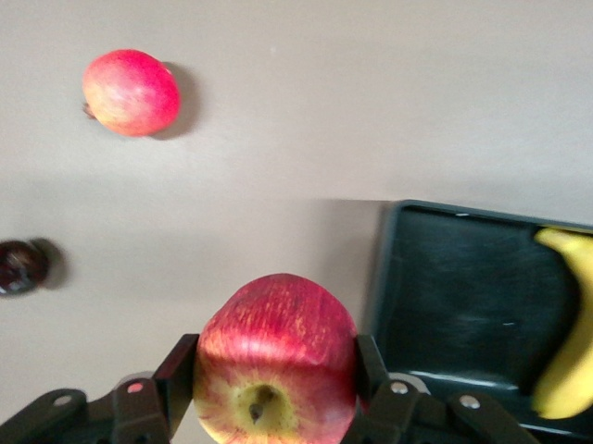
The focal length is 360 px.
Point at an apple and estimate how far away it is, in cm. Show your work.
Position in the image: (275, 334)
Endpoints: (195, 358), (355, 358)
Span in pixels = 355 - 195 = 160 px
Actual span ≈ 6.2 cm
Depth = focal length × actual span / span in pixels = 360 × 6.2 / 160 = 13.9 cm
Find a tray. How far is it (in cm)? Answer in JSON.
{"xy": [463, 296], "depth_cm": 36.6}
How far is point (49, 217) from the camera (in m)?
0.391
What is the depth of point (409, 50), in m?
0.334
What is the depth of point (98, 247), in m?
0.392
